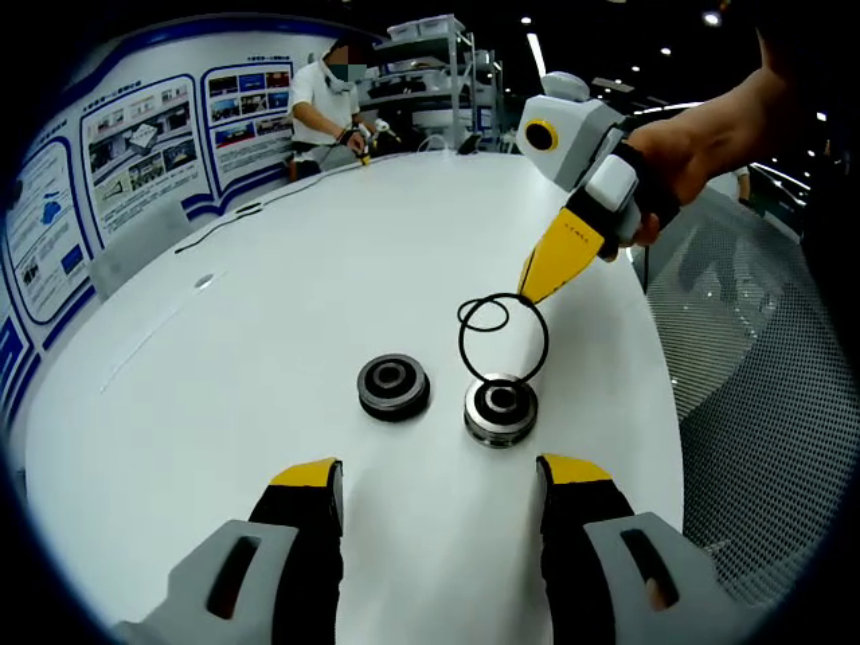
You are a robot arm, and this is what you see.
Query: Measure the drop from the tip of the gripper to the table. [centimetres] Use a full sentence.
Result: To bring its tips level with the table, the hand must descend 2.7 cm.
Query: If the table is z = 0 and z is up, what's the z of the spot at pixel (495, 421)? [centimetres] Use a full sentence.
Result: Measured up from the table, the spot at pixel (495, 421) is at 1.9 cm.
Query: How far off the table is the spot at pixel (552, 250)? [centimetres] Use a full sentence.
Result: Relative to the table, the height of the spot at pixel (552, 250) is 9.4 cm.
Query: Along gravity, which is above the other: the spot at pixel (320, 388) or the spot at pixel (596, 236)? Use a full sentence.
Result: The one that's higher is the spot at pixel (596, 236).
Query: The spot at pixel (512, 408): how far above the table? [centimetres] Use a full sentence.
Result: Relative to the table, the height of the spot at pixel (512, 408) is 2.0 cm.
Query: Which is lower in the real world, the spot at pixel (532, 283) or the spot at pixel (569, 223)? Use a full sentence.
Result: The one that's lower is the spot at pixel (532, 283).
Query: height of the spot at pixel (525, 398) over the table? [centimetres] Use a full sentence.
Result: The spot at pixel (525, 398) is 1.9 cm above the table.
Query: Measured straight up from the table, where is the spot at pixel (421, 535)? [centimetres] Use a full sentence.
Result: The spot at pixel (421, 535) is 0.0 cm above the table.
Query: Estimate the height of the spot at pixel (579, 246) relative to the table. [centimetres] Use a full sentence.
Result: The spot at pixel (579, 246) is 9.7 cm above the table.
